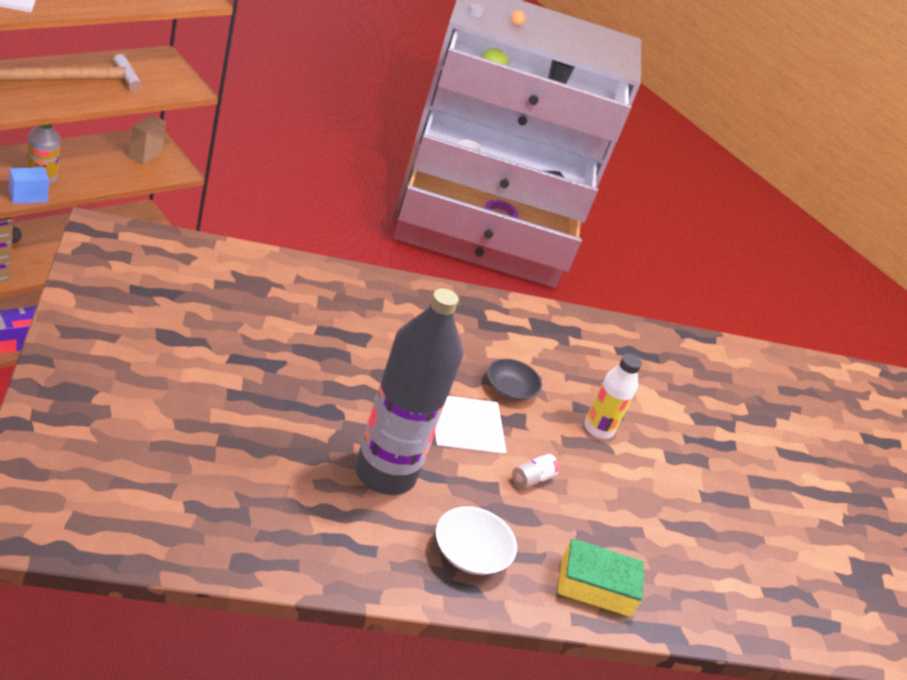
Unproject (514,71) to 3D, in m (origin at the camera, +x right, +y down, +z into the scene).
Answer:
(0.162, -0.716, 3.153)

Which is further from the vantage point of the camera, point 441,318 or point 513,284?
point 513,284

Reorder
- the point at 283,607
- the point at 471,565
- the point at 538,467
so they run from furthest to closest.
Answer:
the point at 538,467 → the point at 471,565 → the point at 283,607

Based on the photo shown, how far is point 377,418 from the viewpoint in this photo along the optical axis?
4.986ft

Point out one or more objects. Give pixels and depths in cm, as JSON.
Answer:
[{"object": "bottle", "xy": [613, 398], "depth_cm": 173.5}, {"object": "sponge", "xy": [601, 577], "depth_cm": 151.8}]

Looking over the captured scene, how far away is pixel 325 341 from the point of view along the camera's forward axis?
1.781 metres

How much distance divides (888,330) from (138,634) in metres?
2.691

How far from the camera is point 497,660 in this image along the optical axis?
2496 millimetres

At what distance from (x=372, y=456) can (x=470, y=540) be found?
0.169 metres

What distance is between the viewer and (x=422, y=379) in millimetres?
1448

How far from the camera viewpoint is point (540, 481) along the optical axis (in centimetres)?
165.8

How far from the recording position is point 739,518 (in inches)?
68.29

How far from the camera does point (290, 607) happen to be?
140.9 centimetres

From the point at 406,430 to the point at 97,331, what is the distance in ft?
1.596

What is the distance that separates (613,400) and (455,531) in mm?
338

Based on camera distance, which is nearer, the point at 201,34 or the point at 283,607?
the point at 283,607

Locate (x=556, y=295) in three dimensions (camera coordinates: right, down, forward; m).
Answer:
(0.312, -0.135, 3.565)

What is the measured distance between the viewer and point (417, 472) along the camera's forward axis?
157.9 centimetres
